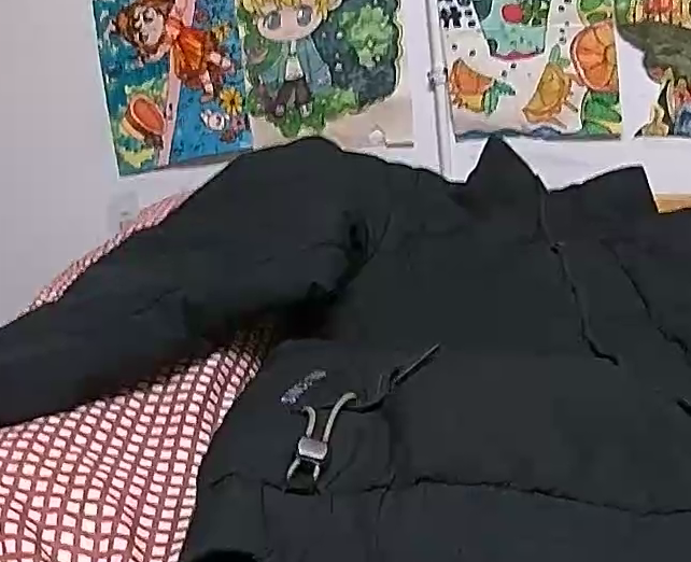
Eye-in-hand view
the black jacket near (538, 390) distance from viewpoint (millimeters) = 250
depth of the point at (191, 201) (millimeters) = 543
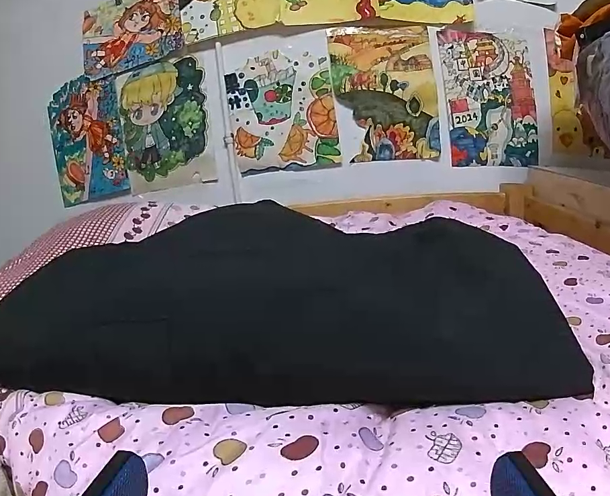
the point at (351, 41) distance from viewpoint (millimeters) = 952
depth of the point at (321, 440) (millimeters) = 202
